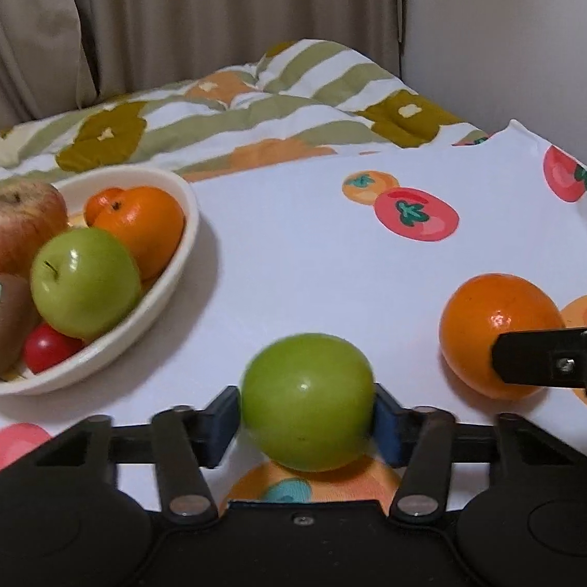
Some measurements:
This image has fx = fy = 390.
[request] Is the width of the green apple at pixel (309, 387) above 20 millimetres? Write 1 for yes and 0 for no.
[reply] 1
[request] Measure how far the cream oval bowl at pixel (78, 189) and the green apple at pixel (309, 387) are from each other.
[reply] That's roughly 259 millimetres.
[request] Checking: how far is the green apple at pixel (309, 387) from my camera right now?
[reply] The depth is 119 millimetres.
